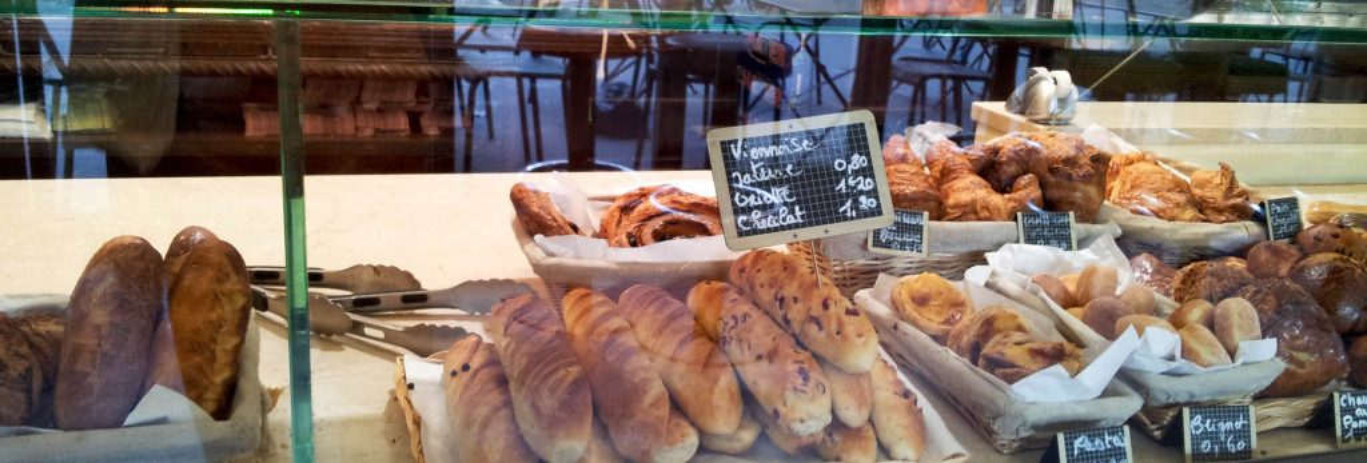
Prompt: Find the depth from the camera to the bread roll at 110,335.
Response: ~1.15 m

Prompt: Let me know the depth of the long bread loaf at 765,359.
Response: ~1.26 m

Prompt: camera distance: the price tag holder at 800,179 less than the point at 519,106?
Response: yes

